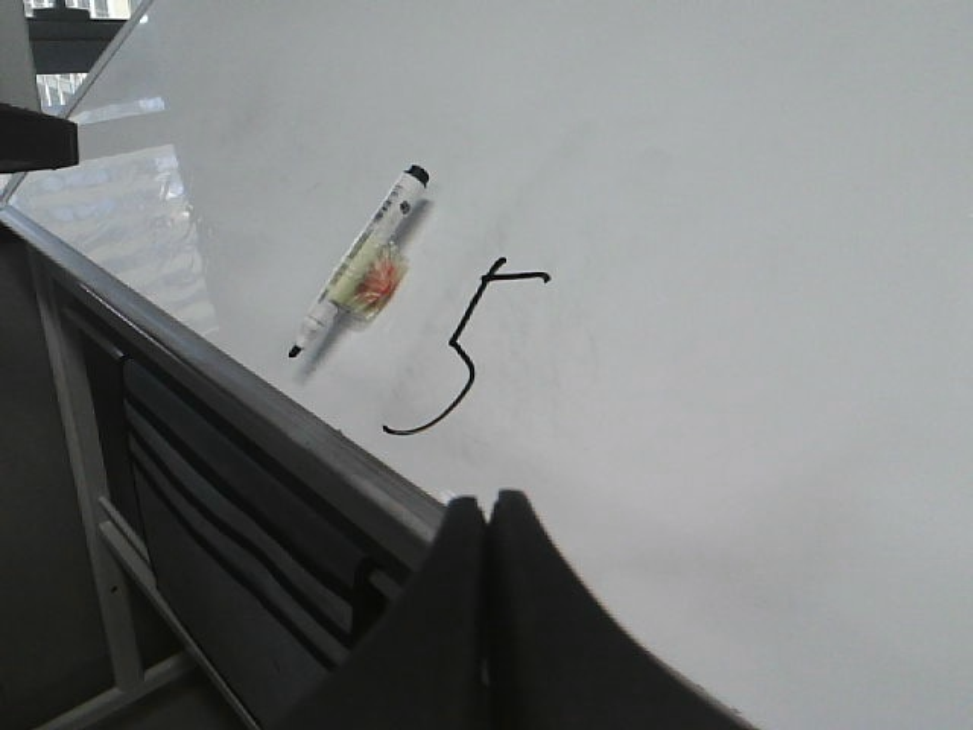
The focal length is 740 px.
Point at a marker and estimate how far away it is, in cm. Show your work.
Location: (362, 282)
Endpoints: (345, 255), (394, 287)
Apparent size = sqrt((394 - 345)^2 + (287 - 255)^2) = 59 px
Physical size ≈ 3.3 cm
Depth = focal length * physical size / apparent size = 740 * 3.3 / 59 = 41.4 cm
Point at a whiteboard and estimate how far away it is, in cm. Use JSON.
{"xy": [724, 406], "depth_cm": 30.7}
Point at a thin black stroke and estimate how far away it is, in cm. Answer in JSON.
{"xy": [491, 274], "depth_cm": 40.4}
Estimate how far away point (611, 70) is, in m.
0.416
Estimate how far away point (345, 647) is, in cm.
50.2
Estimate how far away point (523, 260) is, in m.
0.396
